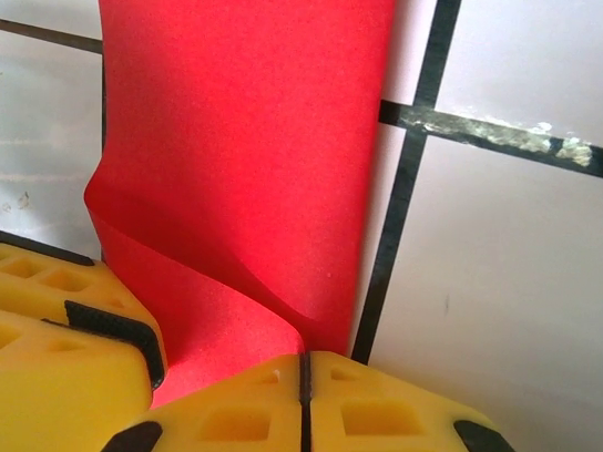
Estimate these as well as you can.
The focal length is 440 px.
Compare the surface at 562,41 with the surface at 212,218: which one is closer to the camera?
the surface at 562,41
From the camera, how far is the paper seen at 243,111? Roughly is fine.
9 cm
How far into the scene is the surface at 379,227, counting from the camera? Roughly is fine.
8 cm
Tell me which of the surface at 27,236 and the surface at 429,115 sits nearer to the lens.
the surface at 429,115
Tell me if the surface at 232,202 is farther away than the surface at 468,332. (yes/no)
yes
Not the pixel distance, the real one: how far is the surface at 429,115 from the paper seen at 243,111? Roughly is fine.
4 cm
